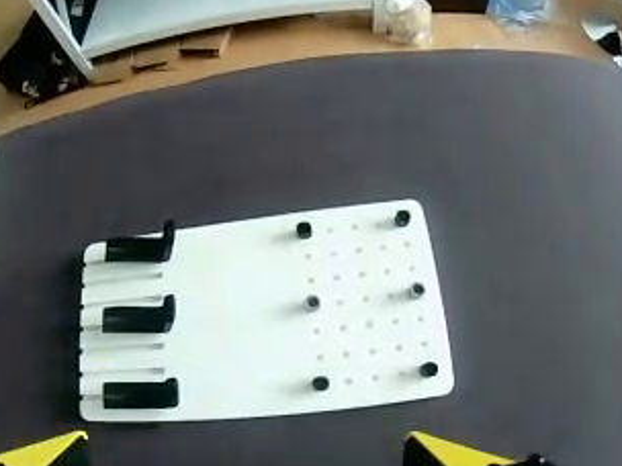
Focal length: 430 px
Question: Is the white board's width under 10 in? Yes or no?
Answer: Yes.

Question: How far off is the white board from whoever took this picture (inches)?
Answer: ~12.9 in.

